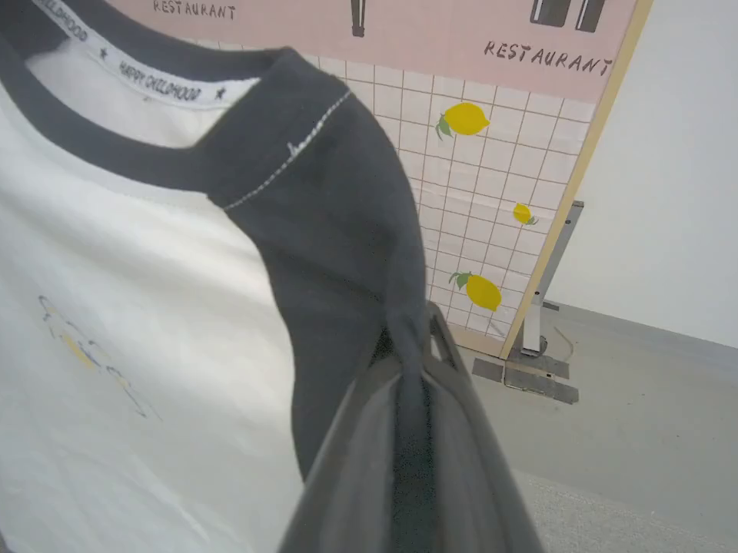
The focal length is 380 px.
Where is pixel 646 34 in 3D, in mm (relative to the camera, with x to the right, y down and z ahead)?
(451, -395, 566)

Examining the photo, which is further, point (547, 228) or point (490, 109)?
point (547, 228)

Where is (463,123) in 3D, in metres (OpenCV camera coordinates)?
(0.155, -0.249, 0.606)

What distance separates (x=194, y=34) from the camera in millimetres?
690

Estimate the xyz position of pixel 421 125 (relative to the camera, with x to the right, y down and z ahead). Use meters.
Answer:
(0.090, -0.255, 0.635)

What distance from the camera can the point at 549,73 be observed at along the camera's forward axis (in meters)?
0.515

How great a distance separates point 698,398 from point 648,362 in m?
0.132

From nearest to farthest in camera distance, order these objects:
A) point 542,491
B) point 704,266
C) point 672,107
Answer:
point 542,491 < point 672,107 < point 704,266

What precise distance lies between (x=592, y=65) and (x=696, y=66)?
0.830 ft

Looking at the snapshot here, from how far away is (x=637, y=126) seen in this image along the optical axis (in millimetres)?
652

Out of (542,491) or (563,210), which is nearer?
(542,491)

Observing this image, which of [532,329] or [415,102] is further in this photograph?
[532,329]

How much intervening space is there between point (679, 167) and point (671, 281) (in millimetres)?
280

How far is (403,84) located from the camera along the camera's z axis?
0.606 metres

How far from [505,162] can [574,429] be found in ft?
1.999

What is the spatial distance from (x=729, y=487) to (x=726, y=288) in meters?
0.422

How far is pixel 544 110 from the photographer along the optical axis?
0.545 metres

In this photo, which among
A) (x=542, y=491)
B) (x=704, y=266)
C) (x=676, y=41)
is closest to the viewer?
(x=542, y=491)

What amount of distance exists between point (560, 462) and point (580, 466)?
0.139ft

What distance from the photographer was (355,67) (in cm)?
62.1

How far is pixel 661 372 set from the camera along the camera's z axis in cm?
90.7

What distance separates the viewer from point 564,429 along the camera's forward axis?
0.805 meters

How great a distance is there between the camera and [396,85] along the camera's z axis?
2.010 ft
